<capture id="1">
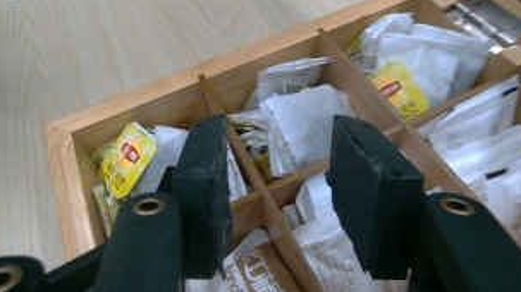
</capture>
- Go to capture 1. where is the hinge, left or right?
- Right.
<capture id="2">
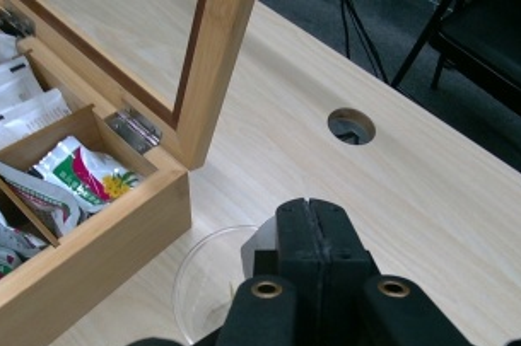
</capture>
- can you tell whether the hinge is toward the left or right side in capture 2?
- Left.
